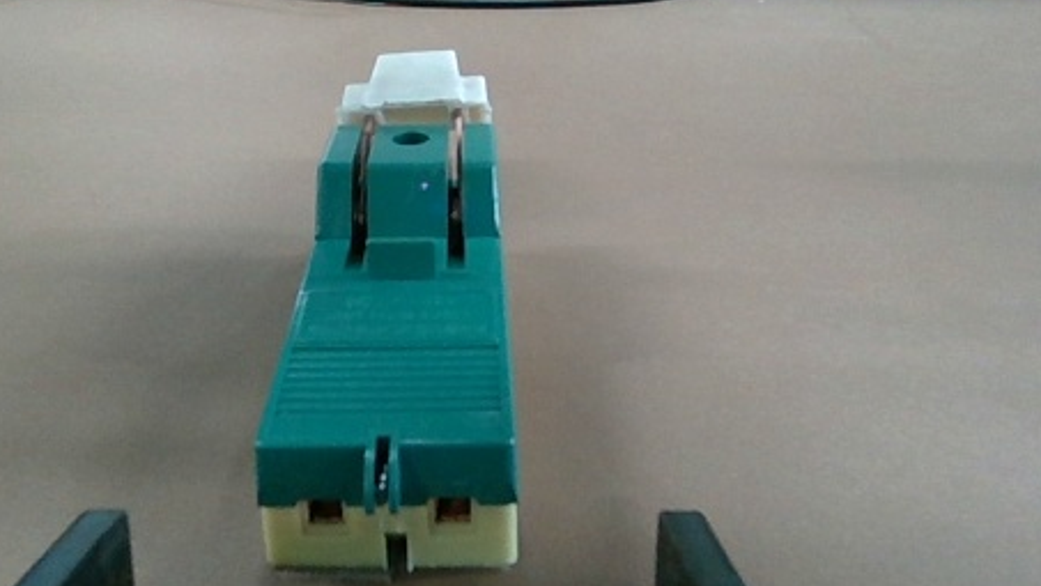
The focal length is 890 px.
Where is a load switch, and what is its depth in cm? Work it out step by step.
Position in the image: (389, 368)
Edges: (295, 312), (506, 312)
Size in pixels = 506 - 295 = 211 px
Physical size ~ 4.1 cm
Depth = focal length * physical size / size in pixels = 890 * 4.1 / 211 = 17.3 cm
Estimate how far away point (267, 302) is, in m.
0.24
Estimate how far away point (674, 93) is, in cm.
39.7
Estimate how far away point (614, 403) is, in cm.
19.7
